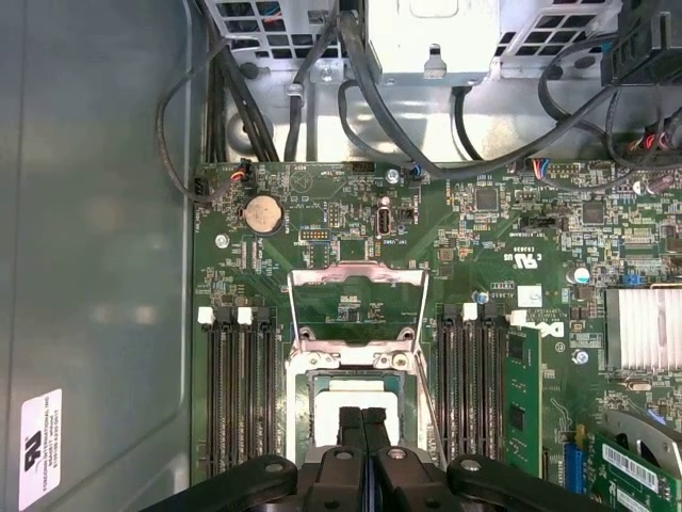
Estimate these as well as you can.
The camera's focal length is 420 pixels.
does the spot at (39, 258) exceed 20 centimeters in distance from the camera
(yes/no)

No.

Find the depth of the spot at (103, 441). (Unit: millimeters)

Approximately 154 millimeters.

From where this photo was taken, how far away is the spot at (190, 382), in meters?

I'd estimate 0.230 meters.

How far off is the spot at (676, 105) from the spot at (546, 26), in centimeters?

Around 8.3 centimeters, point to point.

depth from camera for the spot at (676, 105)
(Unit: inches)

Maybe 8.7 inches.

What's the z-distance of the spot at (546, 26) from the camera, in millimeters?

Estimated at 212 millimeters.

